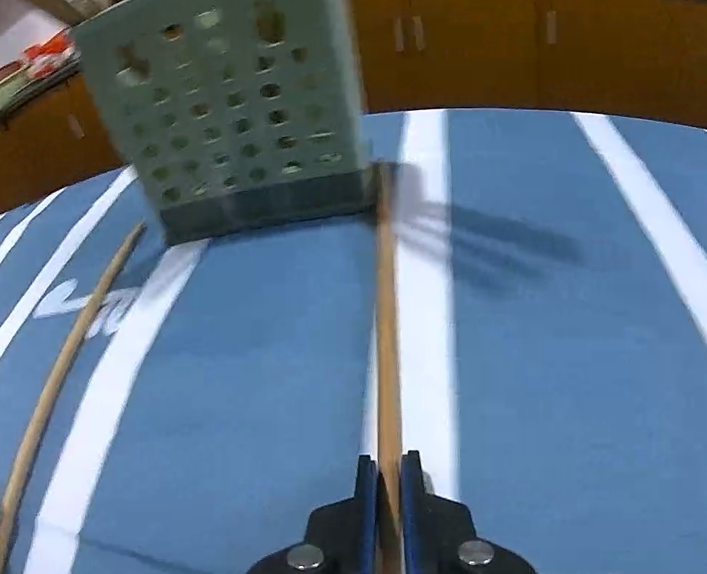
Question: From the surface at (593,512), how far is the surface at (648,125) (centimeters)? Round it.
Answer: about 32 centimetres

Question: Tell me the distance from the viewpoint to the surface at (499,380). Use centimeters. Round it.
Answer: about 14 centimetres

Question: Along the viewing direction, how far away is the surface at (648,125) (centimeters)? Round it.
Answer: about 29 centimetres

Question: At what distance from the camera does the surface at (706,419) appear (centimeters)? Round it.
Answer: about 11 centimetres

